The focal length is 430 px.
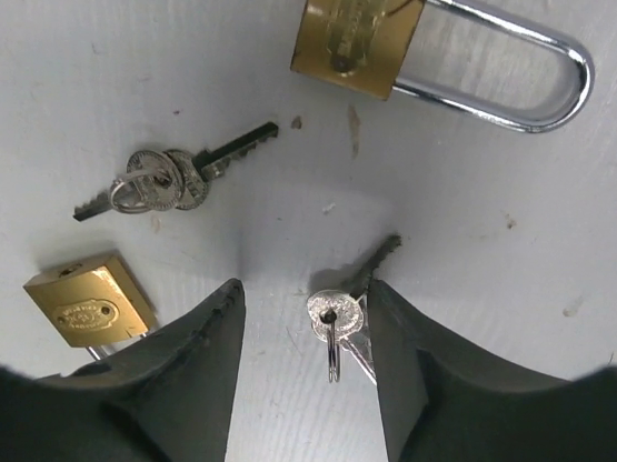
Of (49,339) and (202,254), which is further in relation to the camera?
(49,339)

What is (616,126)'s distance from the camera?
0.12 meters

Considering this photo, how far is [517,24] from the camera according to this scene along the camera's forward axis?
105 millimetres

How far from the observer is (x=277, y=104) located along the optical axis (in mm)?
122

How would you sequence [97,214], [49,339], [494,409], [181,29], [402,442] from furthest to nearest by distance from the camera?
[49,339] → [97,214] → [181,29] → [402,442] → [494,409]

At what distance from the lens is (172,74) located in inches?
4.77

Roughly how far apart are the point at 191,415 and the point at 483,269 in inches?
4.05

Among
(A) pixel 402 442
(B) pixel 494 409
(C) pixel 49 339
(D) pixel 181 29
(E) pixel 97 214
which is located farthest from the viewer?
(C) pixel 49 339

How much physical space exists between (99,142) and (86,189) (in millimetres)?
18

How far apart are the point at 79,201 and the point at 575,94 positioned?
0.15 metres

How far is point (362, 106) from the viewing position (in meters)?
0.12

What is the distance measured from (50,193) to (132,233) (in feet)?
0.10

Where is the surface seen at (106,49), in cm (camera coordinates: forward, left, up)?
(11.9, 5.6, 5.0)

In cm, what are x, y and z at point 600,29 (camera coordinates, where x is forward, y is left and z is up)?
(10.5, -7.1, 4.9)

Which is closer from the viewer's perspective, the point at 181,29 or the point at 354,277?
the point at 181,29

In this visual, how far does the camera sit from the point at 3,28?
11.9 centimetres

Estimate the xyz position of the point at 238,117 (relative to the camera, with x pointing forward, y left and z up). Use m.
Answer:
(0.125, 0.020, 0.033)

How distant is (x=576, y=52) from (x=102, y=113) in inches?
5.09

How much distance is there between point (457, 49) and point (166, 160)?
0.286 feet

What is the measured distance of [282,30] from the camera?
0.11 m

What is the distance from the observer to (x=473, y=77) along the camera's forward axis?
0.11 meters

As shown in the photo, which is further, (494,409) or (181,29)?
(181,29)

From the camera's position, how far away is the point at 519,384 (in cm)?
6.2
